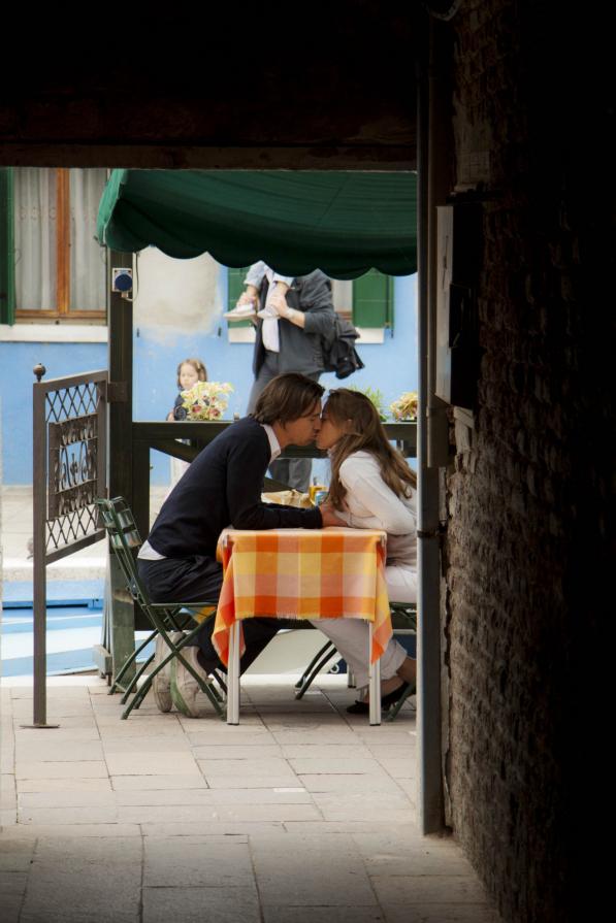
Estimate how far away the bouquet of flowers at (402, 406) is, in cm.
1768.7
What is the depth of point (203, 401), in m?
17.219
